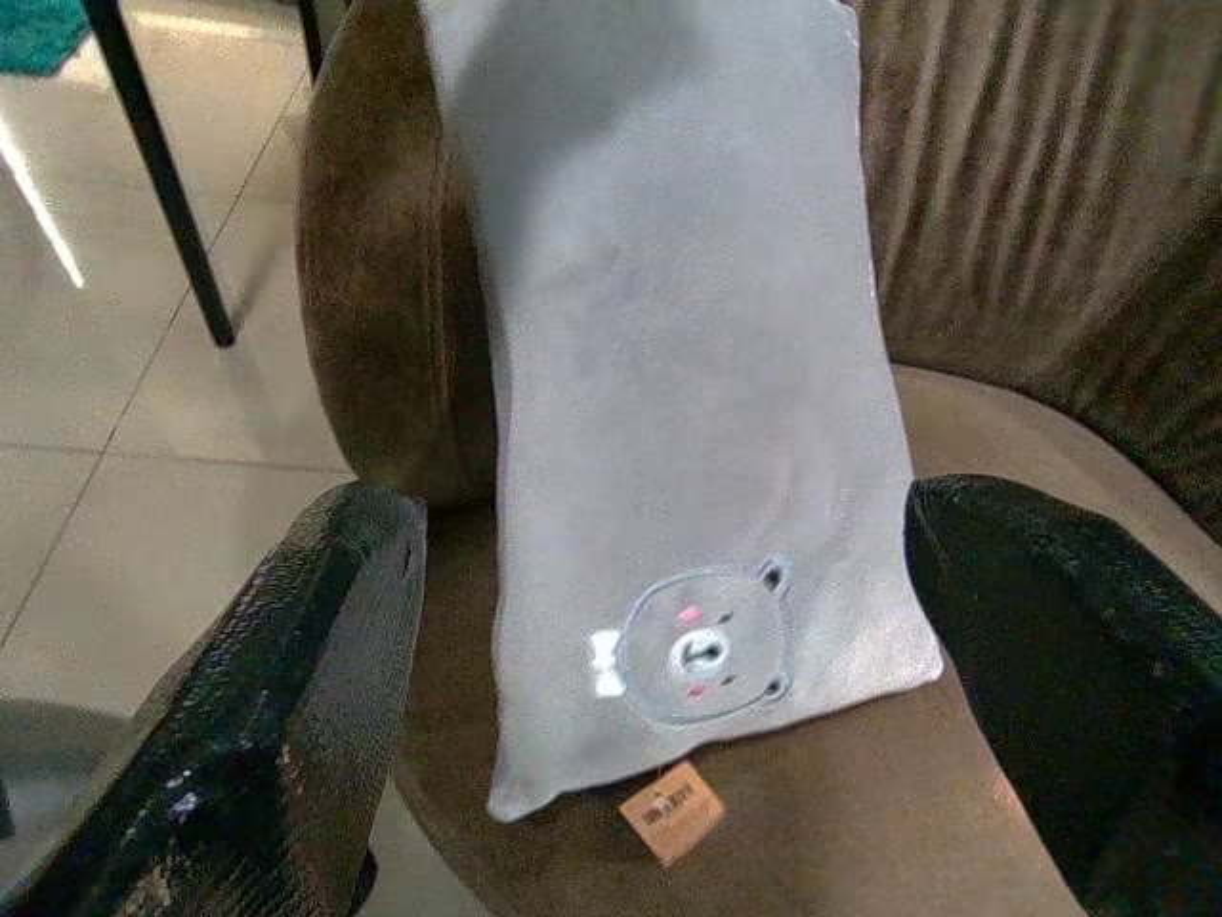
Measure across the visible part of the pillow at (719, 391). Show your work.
Actual size ≈ 19.3 cm
Endpoints: (497, 409), (891, 378)
Size in the image = √((891 − 497)² + (409 − 378)²) = 395 px
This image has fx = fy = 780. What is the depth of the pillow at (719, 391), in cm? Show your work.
Depth = focal length × actual size ÷ size in the image = 780 × 19.3 ÷ 395 = 38.1 cm
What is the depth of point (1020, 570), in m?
0.080
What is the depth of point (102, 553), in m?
0.867
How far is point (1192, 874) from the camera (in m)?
0.061
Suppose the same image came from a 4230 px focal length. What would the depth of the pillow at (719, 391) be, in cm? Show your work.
Depth = focal length × actual size ÷ size in the image = 4230 × 19.3 ÷ 395 = 206.7 cm
